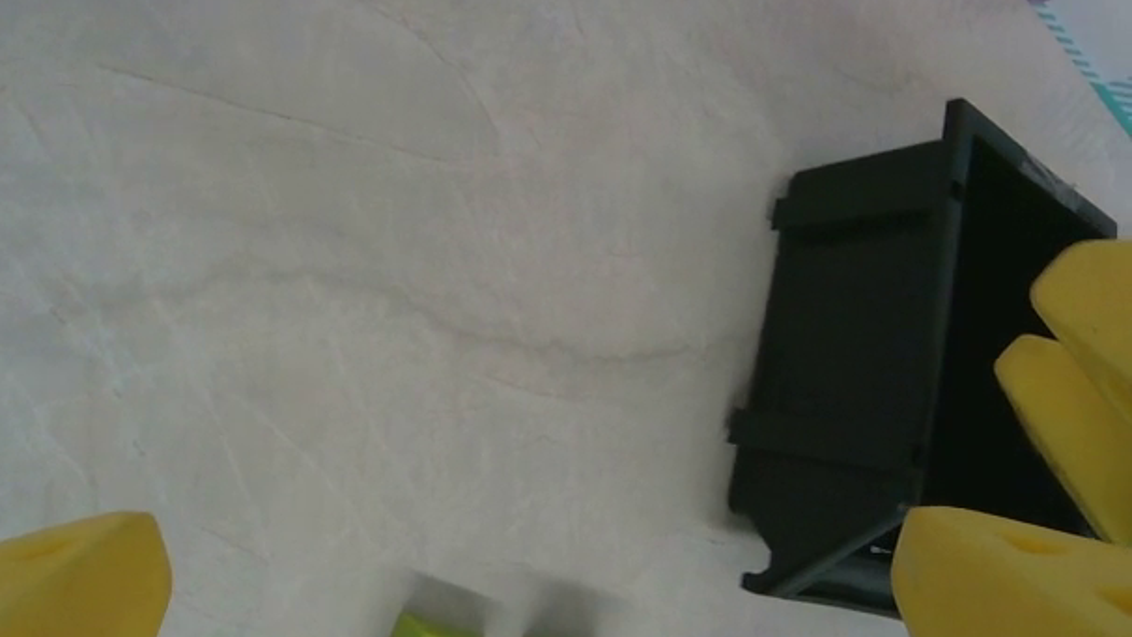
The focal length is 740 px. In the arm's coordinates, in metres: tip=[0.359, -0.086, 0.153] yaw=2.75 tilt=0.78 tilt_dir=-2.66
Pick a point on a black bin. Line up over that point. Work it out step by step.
Black bin: at (914, 249)
Where the gripper would land: (272, 446)
Error right in the picture ≈ 0.194 m
Error up in the picture ≈ 0.059 m
Picture right, in the arm's axes = (cos(yaw), sin(yaw)) = (cos(2.75), sin(2.75)) = (-0.924, 0.382)
Picture up, in the arm's axes = (-sin(yaw), cos(yaw)) = (-0.382, -0.924)
Move = error right × picture right + error up × picture up = 0.194 × (-0.924, 0.382) + 0.059 × (-0.382, -0.924) = (-0.202, 0.020) m
New position = tip + move = (0.359, -0.086) + (-0.202, 0.020) = (0.157, -0.066) m
Distance to move = √((-0.202)² + 0.020²) = 0.203 m
Lined up already (within 0.02 m)? 0.203 ≥ 0.02, so no
